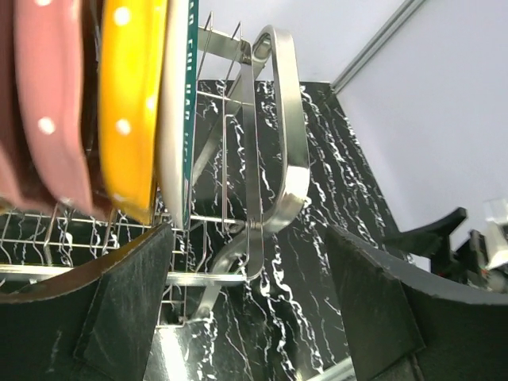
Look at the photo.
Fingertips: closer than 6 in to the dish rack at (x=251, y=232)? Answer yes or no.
yes
